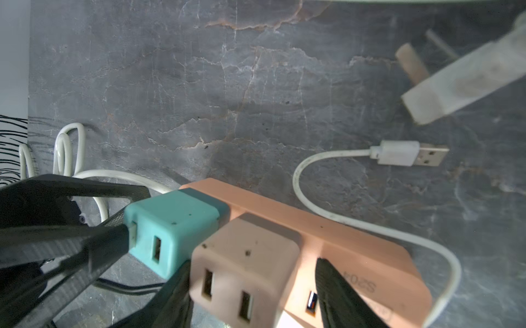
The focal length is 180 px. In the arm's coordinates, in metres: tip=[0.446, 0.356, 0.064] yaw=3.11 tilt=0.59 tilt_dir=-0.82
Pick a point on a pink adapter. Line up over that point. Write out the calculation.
Pink adapter: at (247, 255)
Going straight down, the gripper lands at: (259, 268)
Offset right in the image ≈ 0.003 m
Offset up in the image ≈ 0.015 m
Image right, in the arm's axes = (cos(yaw), sin(yaw)) = (cos(3.11), sin(3.11)) = (-1.000, 0.032)
Image up, in the arm's axes = (-sin(yaw), cos(yaw)) = (-0.032, -1.000)
Move = offset right × image right + offset up × image up = 0.003 × (-1.000, 0.032) + 0.015 × (-0.032, -1.000) = (-0.003, -0.015) m
New position = tip + move = (0.446, 0.356) + (-0.003, -0.015) = (0.443, 0.341) m
Length of the move = √((-0.003)² + (-0.015)²) = 0.015 m
Lined up before moving (within 0.02 m)? 0.015 < 0.02, so yes
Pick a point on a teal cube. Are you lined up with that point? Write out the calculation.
Teal cube: at (174, 227)
Going straight down, the gripper lands at: (259, 268)
Offset right in the image ≈ -0.036 m
Offset up in the image ≈ 0.021 m
Image right, in the arm's axes = (cos(yaw), sin(yaw)) = (cos(3.11), sin(3.11)) = (-1.000, 0.032)
Image up, in the arm's axes = (-sin(yaw), cos(yaw)) = (-0.032, -1.000)
Move = offset right × image right + offset up × image up = -0.036 × (-1.000, 0.032) + 0.021 × (-0.032, -1.000) = (0.035, -0.022) m
New position = tip + move = (0.446, 0.356) + (0.035, -0.022) = (0.481, 0.334) m
Length of the move = √(0.035² + (-0.022)²) = 0.041 m
Lined up (within 0.02 m)? 0.041 ≥ 0.02, so no
